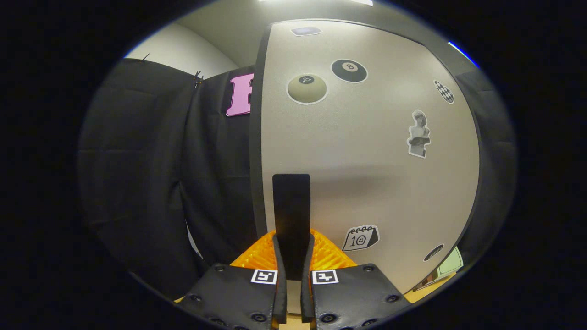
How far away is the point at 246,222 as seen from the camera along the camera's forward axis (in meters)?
0.658

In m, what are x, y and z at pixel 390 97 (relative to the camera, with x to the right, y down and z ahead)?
(0.110, -0.093, 0.124)

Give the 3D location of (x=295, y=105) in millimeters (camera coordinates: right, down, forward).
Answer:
(1, -76, 141)

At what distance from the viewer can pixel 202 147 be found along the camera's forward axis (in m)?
0.658

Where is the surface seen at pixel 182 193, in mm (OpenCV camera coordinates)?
(-640, 163, 645)

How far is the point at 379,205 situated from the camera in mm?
135

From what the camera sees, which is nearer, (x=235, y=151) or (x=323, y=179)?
(x=323, y=179)

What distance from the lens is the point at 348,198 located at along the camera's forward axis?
139mm

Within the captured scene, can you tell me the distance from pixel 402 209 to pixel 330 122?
0.458ft

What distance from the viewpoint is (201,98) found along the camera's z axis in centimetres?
67.4

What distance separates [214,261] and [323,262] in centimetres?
103.1

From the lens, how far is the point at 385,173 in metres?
0.132

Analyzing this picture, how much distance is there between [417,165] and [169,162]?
102.6 cm

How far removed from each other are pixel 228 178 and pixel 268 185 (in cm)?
58.3

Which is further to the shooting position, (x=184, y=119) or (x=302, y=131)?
(x=184, y=119)

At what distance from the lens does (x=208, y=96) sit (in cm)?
67.1

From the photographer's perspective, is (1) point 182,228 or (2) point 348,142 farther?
(1) point 182,228

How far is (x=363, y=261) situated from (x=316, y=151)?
174 mm

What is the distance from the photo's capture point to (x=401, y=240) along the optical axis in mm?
132

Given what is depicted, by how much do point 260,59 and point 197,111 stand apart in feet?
2.524

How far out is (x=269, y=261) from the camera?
8.4 cm
